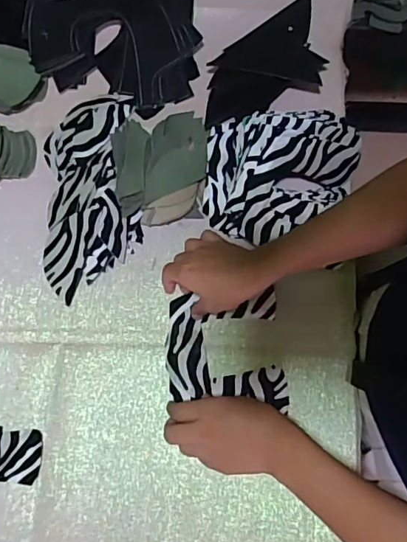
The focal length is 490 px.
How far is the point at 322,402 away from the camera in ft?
1.758

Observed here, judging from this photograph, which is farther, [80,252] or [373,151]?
[373,151]

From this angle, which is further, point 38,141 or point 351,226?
point 38,141

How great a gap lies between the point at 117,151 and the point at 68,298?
18.3 cm

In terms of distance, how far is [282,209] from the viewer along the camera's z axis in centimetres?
55.1

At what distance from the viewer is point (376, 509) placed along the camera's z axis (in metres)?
0.382

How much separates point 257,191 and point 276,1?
0.303m

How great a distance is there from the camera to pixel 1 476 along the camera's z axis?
1.695 ft

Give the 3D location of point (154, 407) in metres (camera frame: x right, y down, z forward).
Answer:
(-0.051, 0.143, 0.538)

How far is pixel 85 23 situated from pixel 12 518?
0.584 metres

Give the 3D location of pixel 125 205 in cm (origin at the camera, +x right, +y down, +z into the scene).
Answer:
(-8.9, -7.7, 56.6)

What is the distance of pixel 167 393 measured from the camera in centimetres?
54.2

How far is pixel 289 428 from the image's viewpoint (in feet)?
1.464

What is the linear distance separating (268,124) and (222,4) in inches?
8.85

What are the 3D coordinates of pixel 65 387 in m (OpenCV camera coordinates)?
(-0.147, 0.123, 0.541)

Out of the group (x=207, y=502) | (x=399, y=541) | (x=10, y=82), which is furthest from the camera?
(x=10, y=82)

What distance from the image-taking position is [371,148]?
1.304m

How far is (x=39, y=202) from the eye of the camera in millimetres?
588

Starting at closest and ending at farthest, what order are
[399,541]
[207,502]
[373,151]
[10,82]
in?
[399,541]
[207,502]
[10,82]
[373,151]

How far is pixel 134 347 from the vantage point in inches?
21.80

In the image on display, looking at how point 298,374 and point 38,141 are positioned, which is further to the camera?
point 38,141

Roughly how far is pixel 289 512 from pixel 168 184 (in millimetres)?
370

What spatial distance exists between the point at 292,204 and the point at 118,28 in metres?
0.346
